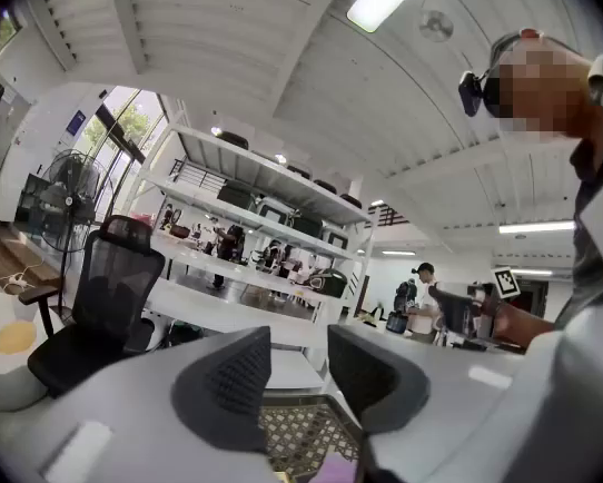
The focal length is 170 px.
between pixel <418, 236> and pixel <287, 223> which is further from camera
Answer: Pixel <418, 236>
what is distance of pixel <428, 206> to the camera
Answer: About 2.66 metres
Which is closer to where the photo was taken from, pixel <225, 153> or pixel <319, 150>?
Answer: Pixel <225, 153>
